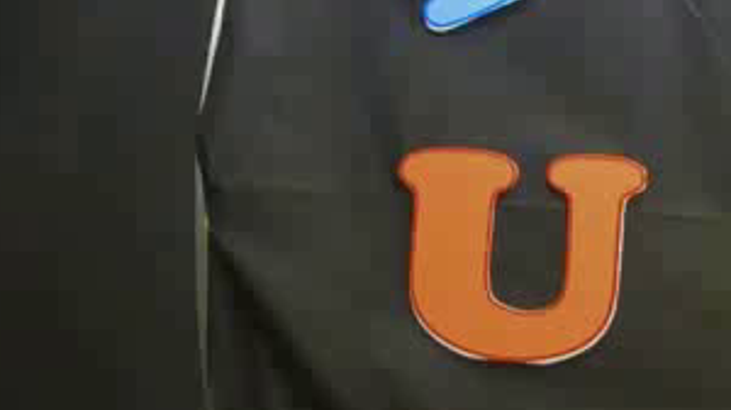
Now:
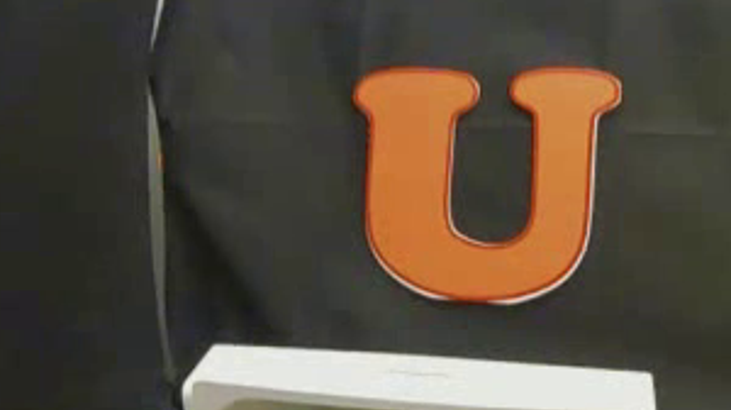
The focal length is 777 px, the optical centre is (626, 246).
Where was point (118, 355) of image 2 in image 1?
[160, 406]
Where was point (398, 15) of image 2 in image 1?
[441, 97]
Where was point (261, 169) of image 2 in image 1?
[307, 233]
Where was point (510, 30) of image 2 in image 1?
[545, 116]
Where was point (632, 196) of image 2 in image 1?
[653, 270]
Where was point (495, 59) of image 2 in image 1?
[532, 143]
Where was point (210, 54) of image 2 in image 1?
[257, 121]
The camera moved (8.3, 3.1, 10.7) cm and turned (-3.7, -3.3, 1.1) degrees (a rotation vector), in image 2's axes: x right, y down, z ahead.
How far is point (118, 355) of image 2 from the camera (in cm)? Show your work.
In image 1: (160, 406)
Lens distortion: too large to triangulate
Estimated depth ≈ 81.0 cm
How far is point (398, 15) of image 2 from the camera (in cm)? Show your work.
In image 1: (441, 97)
Lens distortion: too large to triangulate
Estimated depth ≈ 88.1 cm
